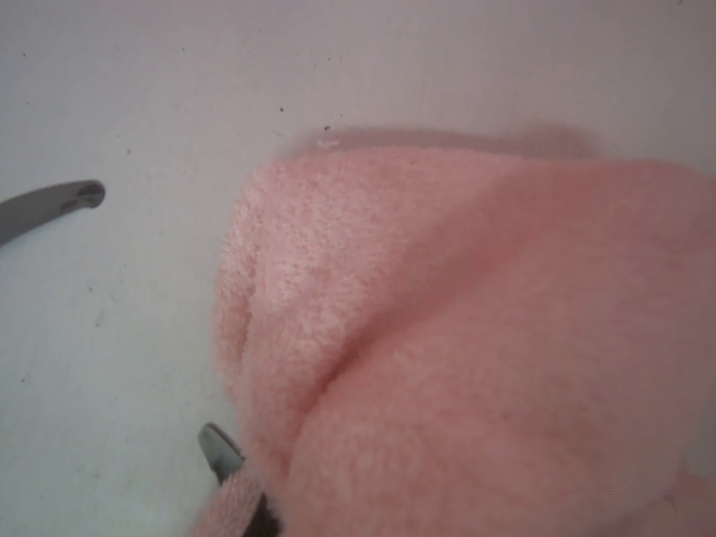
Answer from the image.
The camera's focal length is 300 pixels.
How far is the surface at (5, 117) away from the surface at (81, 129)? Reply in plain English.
Best guess: 34 millimetres.
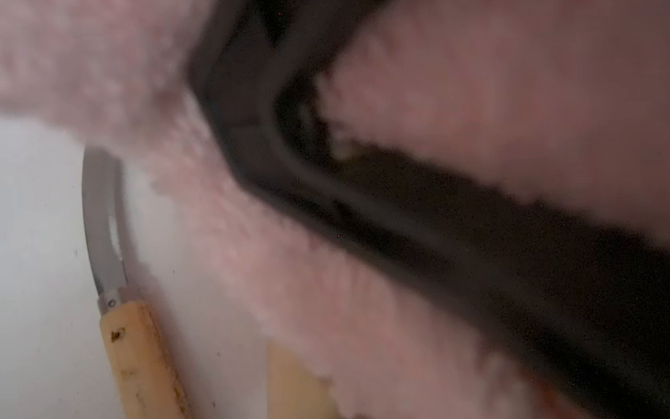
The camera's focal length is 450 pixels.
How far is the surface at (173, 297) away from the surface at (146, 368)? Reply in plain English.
Best guess: 33 millimetres.
